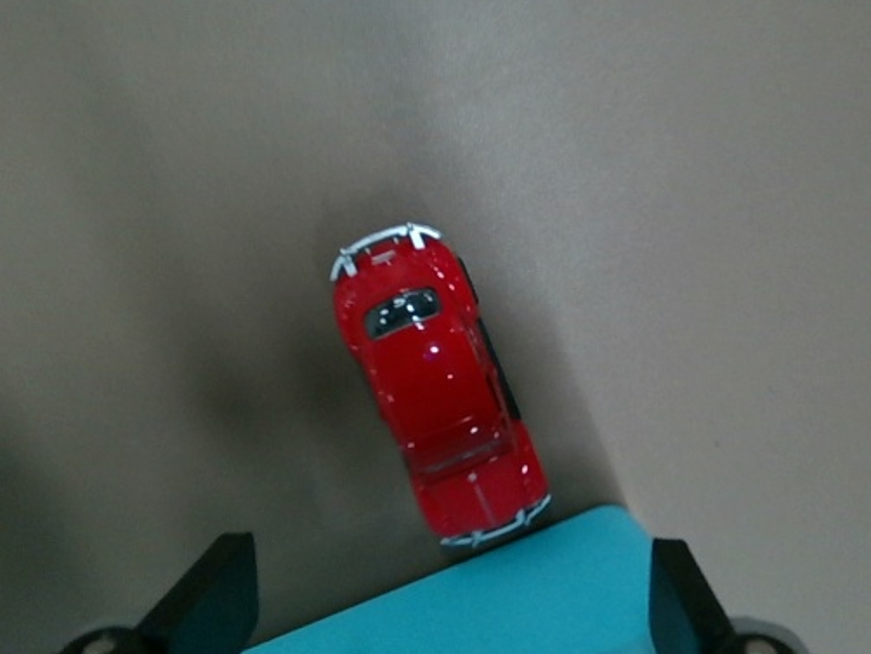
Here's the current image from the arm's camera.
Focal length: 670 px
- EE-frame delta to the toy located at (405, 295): 1.9 centimeters left, 5.9 centimeters up, 5.2 centimeters forward
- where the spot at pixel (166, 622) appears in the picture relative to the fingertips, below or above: below
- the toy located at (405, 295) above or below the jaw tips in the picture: above
